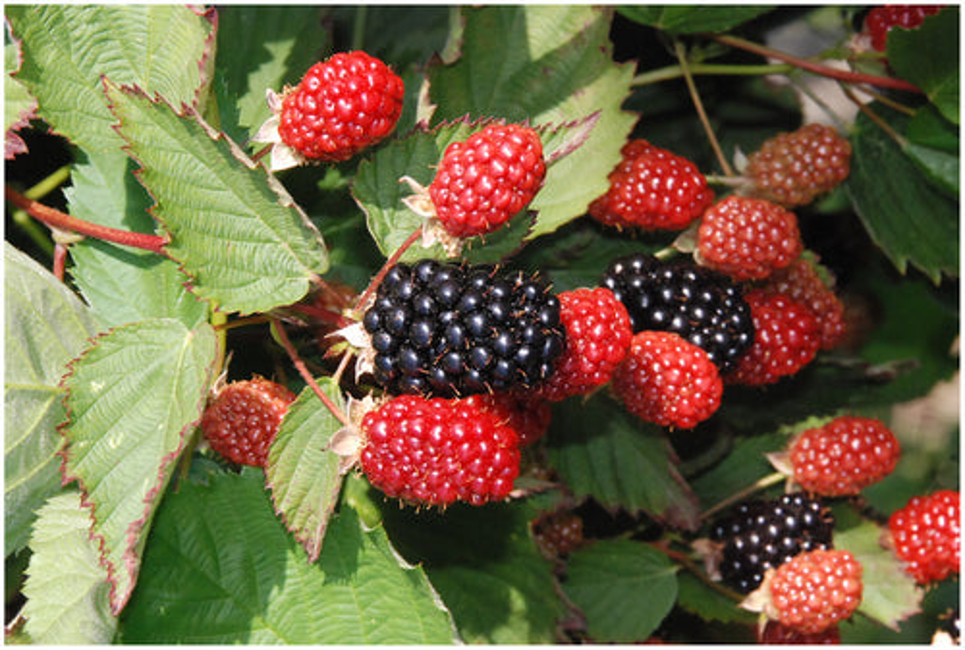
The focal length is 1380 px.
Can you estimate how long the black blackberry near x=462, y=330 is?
Somewhere around 2.8 cm.

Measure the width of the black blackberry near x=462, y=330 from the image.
Around 1.8 cm, I'd say.

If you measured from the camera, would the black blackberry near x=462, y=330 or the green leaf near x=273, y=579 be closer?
Closer: the black blackberry

